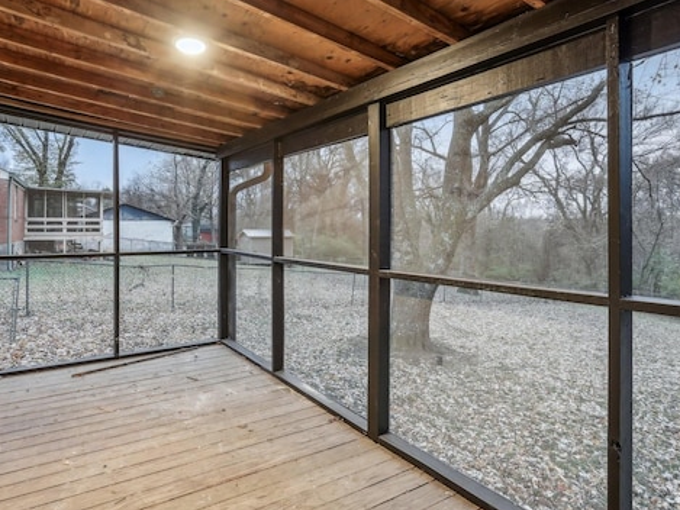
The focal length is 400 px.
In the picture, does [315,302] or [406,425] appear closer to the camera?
[406,425]

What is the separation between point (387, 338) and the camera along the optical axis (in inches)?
112

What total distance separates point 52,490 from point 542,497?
2662 millimetres

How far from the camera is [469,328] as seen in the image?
103 inches

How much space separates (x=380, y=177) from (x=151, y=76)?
1.73 metres

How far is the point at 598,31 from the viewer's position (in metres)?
1.74

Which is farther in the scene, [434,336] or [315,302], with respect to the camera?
[315,302]

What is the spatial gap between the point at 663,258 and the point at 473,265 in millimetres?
879

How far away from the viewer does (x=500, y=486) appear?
7.90 feet

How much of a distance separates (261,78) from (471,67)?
1378 millimetres

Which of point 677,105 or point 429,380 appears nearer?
point 677,105

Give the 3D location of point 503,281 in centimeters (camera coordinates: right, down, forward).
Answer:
(87, 14, 219)

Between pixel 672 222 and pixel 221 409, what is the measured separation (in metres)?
3.04

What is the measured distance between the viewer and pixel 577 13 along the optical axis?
1704 mm

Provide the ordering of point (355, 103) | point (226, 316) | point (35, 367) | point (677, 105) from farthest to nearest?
point (226, 316) → point (35, 367) → point (355, 103) → point (677, 105)

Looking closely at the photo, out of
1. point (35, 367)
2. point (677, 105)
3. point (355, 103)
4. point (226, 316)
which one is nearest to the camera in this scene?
point (677, 105)

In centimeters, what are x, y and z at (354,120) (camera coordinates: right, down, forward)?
(10, -103, 300)

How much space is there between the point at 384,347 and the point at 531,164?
149 cm

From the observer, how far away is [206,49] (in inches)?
89.9

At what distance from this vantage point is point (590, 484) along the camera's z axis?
2.15 m

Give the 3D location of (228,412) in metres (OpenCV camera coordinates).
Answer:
(-0.89, 1.23, 3.11)

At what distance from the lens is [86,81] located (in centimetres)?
268

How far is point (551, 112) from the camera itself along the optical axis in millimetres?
2048
